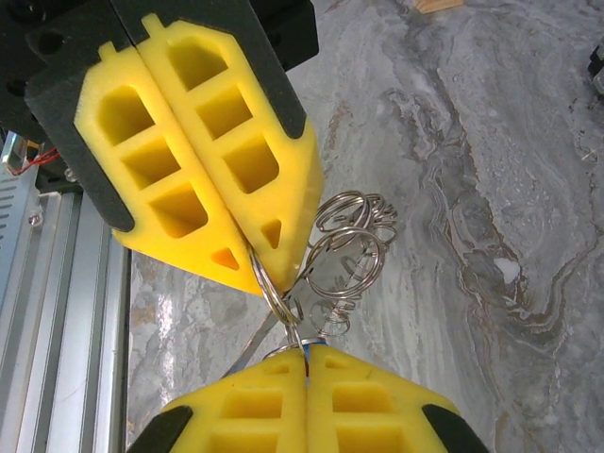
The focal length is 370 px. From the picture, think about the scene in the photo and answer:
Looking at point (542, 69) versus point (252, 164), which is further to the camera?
point (542, 69)

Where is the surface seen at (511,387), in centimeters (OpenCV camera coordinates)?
(13.8, 10.6, 24.1)

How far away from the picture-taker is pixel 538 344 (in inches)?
10.04

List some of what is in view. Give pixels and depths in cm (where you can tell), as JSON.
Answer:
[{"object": "keyring", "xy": [281, 303]}, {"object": "blue key", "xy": [308, 350], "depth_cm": 8.7}]

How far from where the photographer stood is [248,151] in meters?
0.083

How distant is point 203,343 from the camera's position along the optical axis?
0.262 metres

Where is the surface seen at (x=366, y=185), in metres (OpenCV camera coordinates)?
(0.057, -0.037, 0.332)

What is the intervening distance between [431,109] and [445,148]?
0.056 m

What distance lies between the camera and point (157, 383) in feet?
0.814

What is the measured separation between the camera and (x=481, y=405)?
237mm

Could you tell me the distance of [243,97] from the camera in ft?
0.266

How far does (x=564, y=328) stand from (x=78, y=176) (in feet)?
1.012

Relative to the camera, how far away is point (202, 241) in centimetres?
8.3

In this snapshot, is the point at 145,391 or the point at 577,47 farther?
the point at 577,47

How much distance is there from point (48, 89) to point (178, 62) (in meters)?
0.028

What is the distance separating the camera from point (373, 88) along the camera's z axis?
1.320 feet

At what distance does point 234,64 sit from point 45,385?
10.88 inches
